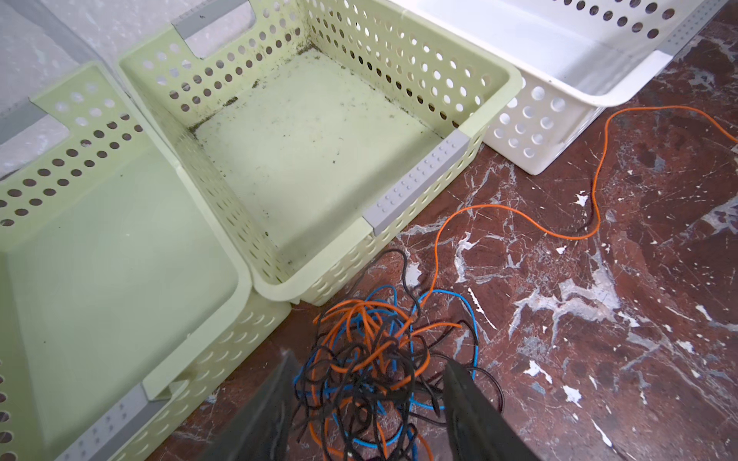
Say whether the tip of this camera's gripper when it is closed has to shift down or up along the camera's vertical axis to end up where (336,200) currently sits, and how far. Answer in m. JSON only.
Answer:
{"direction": "up", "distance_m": 0.076}

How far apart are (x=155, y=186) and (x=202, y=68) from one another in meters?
0.131

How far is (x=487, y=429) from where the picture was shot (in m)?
0.064

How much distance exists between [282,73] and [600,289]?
1.264ft

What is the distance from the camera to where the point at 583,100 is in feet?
0.511

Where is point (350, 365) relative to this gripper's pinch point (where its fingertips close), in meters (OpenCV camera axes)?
(-0.011, 0.031, 0.069)

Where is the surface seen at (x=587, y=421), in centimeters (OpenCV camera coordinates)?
(13.7, 11.2, 16.1)

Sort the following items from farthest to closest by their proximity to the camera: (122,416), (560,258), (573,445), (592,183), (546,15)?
1. (546,15)
2. (592,183)
3. (560,258)
4. (573,445)
5. (122,416)

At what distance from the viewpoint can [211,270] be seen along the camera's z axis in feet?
0.750

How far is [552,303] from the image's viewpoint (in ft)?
0.622

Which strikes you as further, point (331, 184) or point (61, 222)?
point (61, 222)

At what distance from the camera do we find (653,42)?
0.256 meters

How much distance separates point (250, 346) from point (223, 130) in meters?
0.234

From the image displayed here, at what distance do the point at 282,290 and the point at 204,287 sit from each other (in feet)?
0.449

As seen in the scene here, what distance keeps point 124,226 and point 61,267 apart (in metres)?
0.065

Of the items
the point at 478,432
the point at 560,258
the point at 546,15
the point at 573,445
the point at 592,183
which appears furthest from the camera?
the point at 546,15

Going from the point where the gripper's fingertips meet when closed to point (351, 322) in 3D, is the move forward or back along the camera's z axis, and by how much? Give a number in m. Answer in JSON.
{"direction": "forward", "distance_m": 0.097}

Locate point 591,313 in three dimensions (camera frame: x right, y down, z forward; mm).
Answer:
(160, 56, 184)

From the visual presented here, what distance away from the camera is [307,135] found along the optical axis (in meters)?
0.281

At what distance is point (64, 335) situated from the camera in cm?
22.1

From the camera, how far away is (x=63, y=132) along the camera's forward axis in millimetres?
251

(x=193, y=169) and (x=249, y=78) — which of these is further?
(x=249, y=78)

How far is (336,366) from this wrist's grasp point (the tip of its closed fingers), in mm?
87

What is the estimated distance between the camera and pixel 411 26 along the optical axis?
0.701 feet

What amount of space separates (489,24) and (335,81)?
0.202m

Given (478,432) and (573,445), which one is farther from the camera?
(573,445)

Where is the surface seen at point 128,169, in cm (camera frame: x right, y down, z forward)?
(-27.0, -6.3, 29.0)
